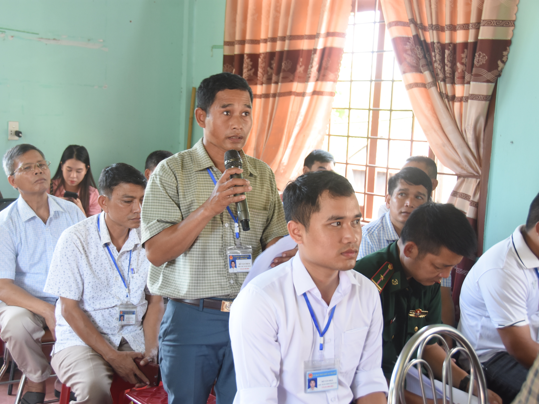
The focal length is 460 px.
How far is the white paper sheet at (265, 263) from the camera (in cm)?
163.3
